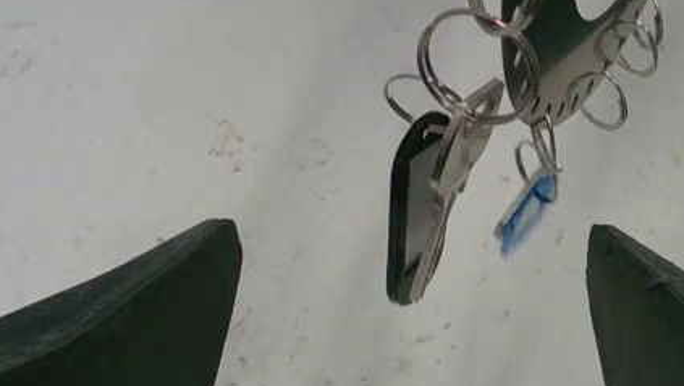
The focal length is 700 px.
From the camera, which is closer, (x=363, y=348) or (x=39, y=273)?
(x=363, y=348)

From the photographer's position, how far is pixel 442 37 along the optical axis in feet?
1.491

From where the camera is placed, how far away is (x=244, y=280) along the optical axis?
369 mm

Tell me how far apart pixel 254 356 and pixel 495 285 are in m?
0.126

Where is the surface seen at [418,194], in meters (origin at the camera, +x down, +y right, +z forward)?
(0.000, 0.015, 0.136)

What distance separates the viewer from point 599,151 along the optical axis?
408mm

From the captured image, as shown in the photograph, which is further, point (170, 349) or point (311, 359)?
point (311, 359)

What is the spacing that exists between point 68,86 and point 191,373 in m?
0.346

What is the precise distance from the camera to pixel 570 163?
403mm

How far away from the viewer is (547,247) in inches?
14.77

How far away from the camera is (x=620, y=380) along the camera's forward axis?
0.387 feet

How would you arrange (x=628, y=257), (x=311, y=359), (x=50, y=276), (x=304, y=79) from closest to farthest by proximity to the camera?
(x=628, y=257)
(x=311, y=359)
(x=50, y=276)
(x=304, y=79)

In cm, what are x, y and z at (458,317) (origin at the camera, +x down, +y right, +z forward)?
(6.3, 6.0, 35.6)

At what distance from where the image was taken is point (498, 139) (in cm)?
41.2

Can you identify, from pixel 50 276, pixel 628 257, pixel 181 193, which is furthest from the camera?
pixel 181 193

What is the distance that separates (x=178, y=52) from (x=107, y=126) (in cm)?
6.6

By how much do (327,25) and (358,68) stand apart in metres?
0.043

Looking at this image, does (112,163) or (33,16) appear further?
(33,16)

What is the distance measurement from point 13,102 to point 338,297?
0.225 m

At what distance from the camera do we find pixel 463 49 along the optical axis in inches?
17.71

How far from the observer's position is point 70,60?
0.445 metres

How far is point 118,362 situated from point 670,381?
7.5 centimetres

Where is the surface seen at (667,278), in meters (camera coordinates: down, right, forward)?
(0.013, 0.050, 0.103)
